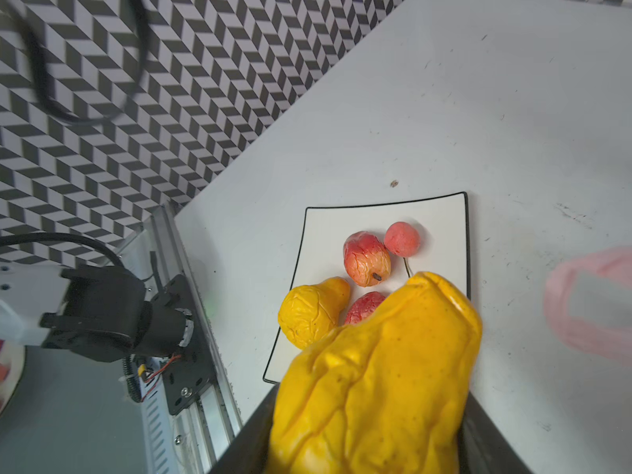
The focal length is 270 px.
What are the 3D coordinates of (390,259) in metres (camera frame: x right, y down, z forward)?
(0.089, 0.026, 0.301)

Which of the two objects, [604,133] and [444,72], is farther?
[444,72]

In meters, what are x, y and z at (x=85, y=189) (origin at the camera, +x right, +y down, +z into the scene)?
(-0.410, -0.078, 0.545)

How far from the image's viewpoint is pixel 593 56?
0.295 metres

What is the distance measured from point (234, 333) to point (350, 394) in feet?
1.113

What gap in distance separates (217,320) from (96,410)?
8.99 inches

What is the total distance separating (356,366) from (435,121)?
390 mm

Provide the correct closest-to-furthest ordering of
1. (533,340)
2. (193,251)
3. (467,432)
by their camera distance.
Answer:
(467,432) → (533,340) → (193,251)

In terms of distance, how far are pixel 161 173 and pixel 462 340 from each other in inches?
24.95

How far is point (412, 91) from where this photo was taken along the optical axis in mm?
421

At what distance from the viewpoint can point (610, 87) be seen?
26.8cm

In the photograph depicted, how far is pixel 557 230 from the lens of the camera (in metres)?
0.234

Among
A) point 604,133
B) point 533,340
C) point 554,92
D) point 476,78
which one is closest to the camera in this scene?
point 533,340

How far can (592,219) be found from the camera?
8.79 inches

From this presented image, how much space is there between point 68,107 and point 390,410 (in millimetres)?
614

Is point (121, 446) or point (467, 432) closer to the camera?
point (467, 432)

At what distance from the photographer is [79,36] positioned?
1.441ft

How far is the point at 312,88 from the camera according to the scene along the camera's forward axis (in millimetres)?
564

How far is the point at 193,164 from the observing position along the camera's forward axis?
1.962 feet

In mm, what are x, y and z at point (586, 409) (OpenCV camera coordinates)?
(209, 126, 174)

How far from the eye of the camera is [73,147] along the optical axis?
1.655ft

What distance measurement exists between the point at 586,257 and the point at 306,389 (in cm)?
29.1

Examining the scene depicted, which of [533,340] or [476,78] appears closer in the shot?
[533,340]
